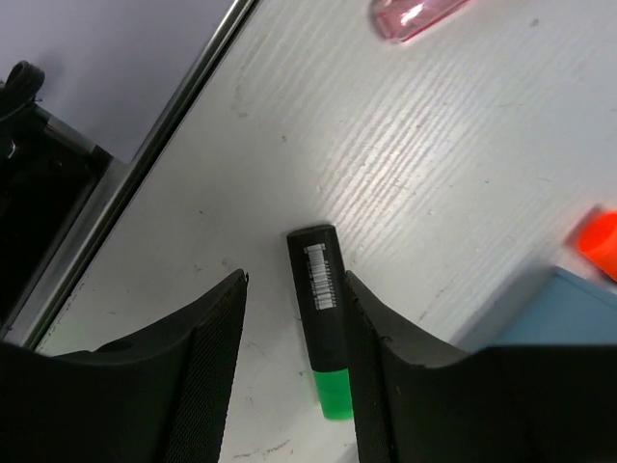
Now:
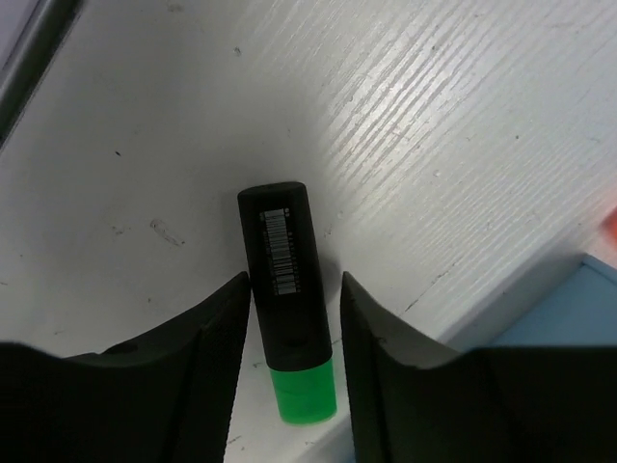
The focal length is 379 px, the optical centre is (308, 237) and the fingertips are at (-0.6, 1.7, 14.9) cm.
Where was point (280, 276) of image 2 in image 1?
[320, 295]
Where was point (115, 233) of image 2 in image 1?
[196, 270]
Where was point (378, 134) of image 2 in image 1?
[384, 187]
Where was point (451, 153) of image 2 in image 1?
[439, 197]
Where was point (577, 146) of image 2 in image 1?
[533, 185]
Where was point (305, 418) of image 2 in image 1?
[345, 412]
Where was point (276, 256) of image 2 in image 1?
[316, 279]
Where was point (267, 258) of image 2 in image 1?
[310, 281]
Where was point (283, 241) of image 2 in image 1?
[322, 268]
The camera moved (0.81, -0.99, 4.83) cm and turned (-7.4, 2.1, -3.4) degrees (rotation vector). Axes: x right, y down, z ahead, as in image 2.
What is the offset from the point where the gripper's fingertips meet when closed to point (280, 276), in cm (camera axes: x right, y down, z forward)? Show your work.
Match in image 1: (320, 295)
Lens distortion: small
With the camera's turn undone = (320, 295) rotated by (7.4, -2.1, 3.4) degrees = (304, 246)
Shift in y = 246 − 276 = -30 px
Pixels from centre = 246 − 237 = 9 px
Depth = (focal length × move down − pixels from centre × move ahead) ÷ shift = (379 × (-0.99) − 9 × 4.83) ÷ (-30) = (-375.21 − 43.47) ÷ (-30) = -418.68 ÷ (-30) = 14.0 cm
Right of the camera = (x − centre x) × depth ÷ focal length = (280 − 308) × 14.0 ÷ 379 = -1.0 cm
Down from the camera = (y − centre y) × depth ÷ focal length = (276 − 237) × 14.0 ÷ 379 = 1.4 cm
Offset = (right, down, depth) − fingertips = (-1.0, 1.4, 14.0) − (-0.6, 1.7, 14.9) = (-0.4, -0.3, -0.9) cm
Between the fingers? yes
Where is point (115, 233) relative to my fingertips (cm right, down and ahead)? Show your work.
Match in image 1: (196, 270)
Lens distortion: small
With the camera's turn undone = (196, 270) rotated by (7.4, -2.1, 3.4) degrees = (181, 214)
Shift in x = 181 − 115 = 66 px
Pixels from centre = 181 − 308 = -127 px
Depth = (focal length × move right − pixels from centre × move ahead) ÷ shift = (379 × 0.81 − (-127) × 4.83) ÷ 66 = (306.99 − (-613.41)) ÷ 66 = 920.4 ÷ 66 = 13.9 cm
Right of the camera = (x − centre x) × depth ÷ focal length = (115 − 308) × 13.9 ÷ 379 = -7.1 cm
Down from the camera = (y − centre y) × depth ÷ focal length = (233 − 237) × 13.9 ÷ 379 = -0.1 cm
Offset = (right, down, depth) − fingertips = (-7.1, -0.1, 13.9) − (-0.6, 1.7, 14.9) = (-6.5, -1.8, -1.0) cm
Between the fingers? no
